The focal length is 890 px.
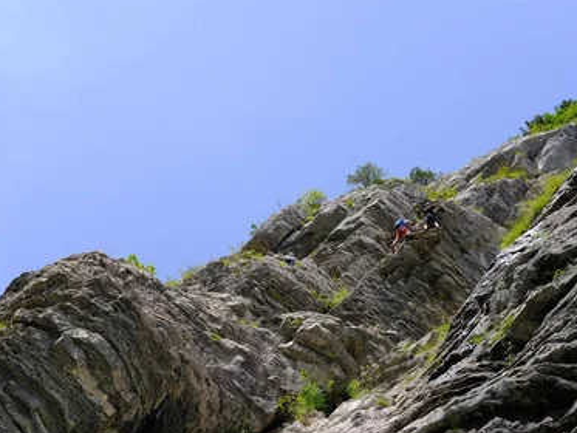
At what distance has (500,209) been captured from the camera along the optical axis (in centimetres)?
3386

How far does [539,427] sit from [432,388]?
3.56 meters

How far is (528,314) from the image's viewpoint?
44.5ft

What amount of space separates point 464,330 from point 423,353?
4016 millimetres

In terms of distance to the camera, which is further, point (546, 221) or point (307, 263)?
point (307, 263)

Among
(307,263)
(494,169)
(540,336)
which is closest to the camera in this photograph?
(540,336)

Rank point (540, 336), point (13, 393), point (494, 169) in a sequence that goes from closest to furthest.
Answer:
point (540, 336)
point (13, 393)
point (494, 169)

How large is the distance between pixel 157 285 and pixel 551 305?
32.2 feet

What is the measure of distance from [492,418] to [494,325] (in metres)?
3.44

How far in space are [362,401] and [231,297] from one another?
686 centimetres

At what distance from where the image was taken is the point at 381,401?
17.2m

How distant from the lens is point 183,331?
61.6 ft

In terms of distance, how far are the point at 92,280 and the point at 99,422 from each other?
319cm

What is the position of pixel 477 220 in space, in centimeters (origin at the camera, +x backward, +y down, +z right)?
(-3052, 14, 641)

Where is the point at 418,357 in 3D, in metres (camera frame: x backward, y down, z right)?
(-19.86, 3.15, 2.89)

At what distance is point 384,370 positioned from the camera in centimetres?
2092

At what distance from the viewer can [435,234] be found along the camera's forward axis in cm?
2764

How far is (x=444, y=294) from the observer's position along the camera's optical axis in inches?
1052

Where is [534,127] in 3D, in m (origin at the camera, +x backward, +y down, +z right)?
(-44.93, -4.41, 12.23)

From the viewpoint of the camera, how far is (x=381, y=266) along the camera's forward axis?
27.3m

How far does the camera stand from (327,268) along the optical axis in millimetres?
29151

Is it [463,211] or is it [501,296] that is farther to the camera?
[463,211]

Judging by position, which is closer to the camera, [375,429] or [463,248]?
[375,429]
